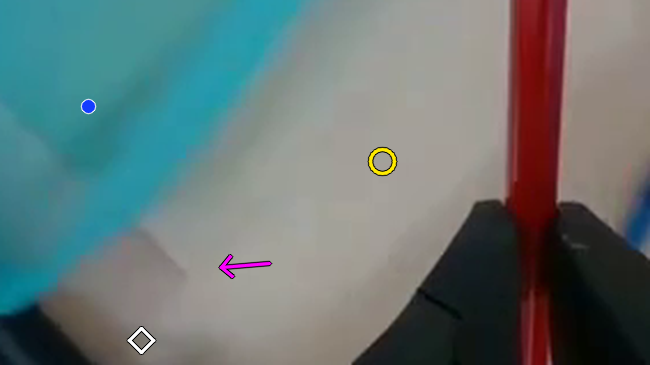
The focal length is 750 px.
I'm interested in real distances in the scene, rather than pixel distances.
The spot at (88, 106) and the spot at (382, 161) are 11 centimetres apart.
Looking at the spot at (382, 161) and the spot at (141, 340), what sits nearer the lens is the spot at (382, 161).
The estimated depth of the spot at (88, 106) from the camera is 29 centimetres.
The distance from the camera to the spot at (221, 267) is 29 centimetres.
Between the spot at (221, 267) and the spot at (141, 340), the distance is 5 centimetres.
